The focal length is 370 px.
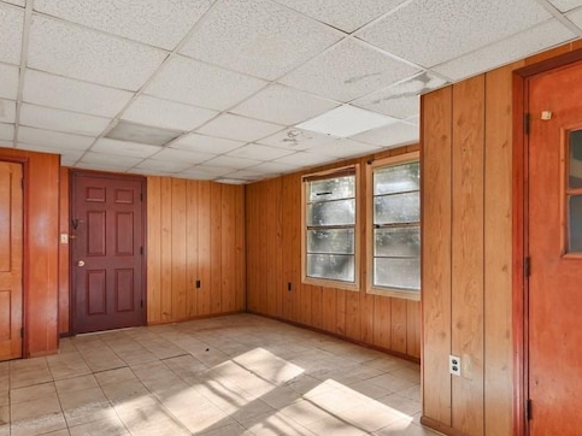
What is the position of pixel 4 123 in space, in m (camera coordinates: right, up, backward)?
(-2.64, 0.87, -3.34)

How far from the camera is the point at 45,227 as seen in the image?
4363mm

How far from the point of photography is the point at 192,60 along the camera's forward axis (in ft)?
7.44

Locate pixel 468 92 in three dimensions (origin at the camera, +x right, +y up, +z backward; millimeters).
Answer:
(1215, 862, -2635)

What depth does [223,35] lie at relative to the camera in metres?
2.00

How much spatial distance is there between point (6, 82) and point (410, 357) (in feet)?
14.6

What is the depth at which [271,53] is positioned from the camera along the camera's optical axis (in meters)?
2.20

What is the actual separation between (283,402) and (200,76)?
2649mm

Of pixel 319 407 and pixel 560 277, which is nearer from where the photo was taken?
pixel 560 277

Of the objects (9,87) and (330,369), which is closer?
(9,87)

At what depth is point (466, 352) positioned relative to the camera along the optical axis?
253cm

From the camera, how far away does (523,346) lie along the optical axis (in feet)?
7.49

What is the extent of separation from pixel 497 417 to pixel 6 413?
3.62m

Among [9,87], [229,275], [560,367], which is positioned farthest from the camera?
[229,275]

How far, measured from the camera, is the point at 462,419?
8.28ft

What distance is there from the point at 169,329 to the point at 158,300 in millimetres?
601

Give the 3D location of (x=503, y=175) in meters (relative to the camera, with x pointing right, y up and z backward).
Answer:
(1.34, 0.27, -2.41)

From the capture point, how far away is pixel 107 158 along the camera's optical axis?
4.80 metres

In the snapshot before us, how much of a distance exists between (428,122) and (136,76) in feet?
6.93

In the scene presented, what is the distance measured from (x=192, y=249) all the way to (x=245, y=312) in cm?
160

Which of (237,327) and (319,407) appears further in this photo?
(237,327)

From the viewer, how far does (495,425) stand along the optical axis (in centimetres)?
236

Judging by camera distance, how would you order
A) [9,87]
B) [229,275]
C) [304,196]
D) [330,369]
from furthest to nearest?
[229,275] > [304,196] > [330,369] > [9,87]
